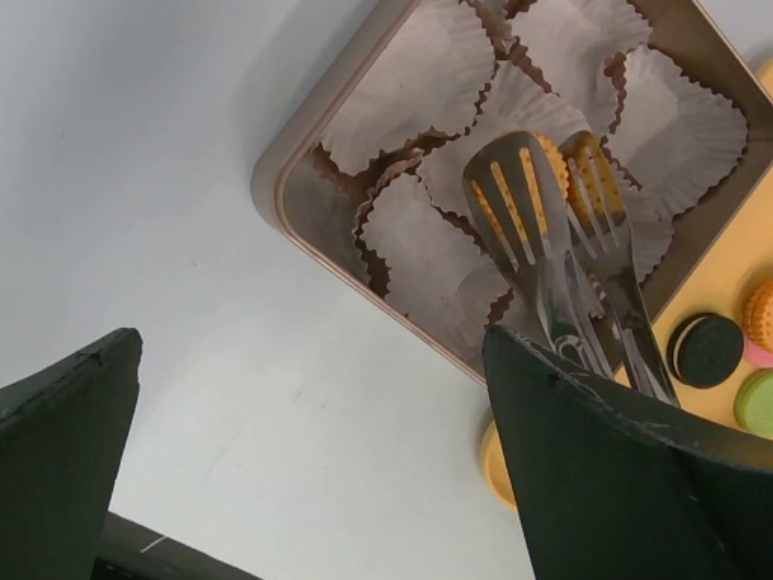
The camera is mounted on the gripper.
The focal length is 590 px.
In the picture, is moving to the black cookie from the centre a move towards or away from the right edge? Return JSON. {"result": "towards"}
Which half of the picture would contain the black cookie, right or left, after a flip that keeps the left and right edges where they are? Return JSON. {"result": "right"}
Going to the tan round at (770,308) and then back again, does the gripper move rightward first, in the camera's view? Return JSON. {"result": "yes"}
